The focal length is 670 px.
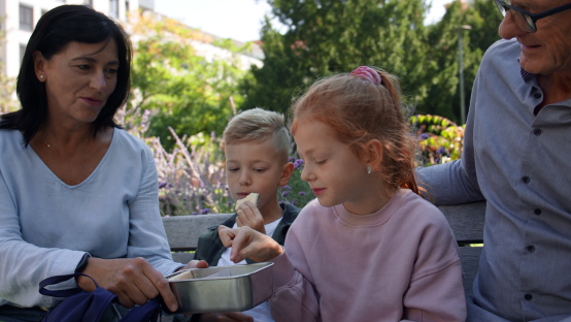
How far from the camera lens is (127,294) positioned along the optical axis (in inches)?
86.2

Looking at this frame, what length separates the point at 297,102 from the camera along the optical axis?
2380mm

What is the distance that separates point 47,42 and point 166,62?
2357 centimetres

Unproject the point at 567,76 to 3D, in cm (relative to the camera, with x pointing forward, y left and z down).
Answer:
(212, -90, -27)

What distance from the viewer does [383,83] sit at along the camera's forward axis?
7.84ft

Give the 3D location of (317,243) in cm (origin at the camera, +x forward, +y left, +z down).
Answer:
(236, -11, 29)

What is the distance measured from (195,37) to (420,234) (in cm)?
2412

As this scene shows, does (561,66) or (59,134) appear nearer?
(561,66)

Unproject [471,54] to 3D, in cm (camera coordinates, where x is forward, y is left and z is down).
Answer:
(2319, -646, -371)

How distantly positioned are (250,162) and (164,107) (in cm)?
2195

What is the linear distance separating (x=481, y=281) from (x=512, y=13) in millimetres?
909

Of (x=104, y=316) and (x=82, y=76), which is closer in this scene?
(x=104, y=316)

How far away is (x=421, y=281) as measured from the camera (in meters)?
2.13

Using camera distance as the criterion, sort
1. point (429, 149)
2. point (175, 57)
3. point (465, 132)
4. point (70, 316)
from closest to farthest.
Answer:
point (70, 316) → point (465, 132) → point (429, 149) → point (175, 57)

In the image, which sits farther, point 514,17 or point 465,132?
point 465,132

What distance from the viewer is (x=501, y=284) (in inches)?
85.9

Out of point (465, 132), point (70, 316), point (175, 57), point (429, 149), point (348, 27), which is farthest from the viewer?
point (175, 57)

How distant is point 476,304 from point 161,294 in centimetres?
107

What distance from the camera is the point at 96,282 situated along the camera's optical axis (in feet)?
7.19

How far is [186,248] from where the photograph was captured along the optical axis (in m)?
3.34

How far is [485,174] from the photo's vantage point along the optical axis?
230 centimetres

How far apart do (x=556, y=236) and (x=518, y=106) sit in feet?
1.44

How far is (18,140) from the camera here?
8.89 feet
